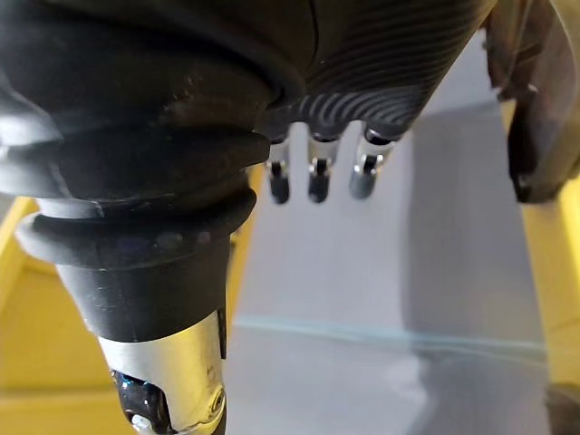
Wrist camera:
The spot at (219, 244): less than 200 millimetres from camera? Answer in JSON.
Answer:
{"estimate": true}
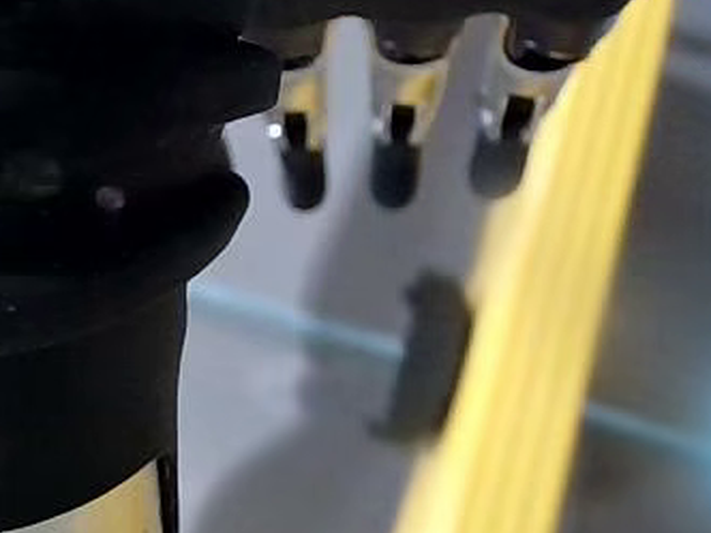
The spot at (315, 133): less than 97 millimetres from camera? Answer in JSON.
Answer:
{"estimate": false}
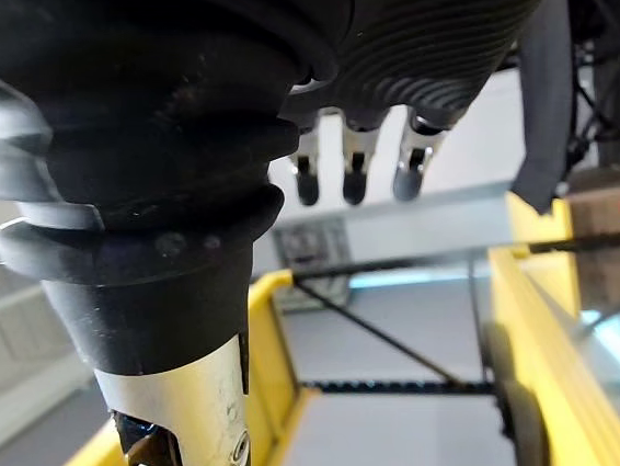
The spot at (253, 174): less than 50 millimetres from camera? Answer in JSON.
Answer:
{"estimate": false}
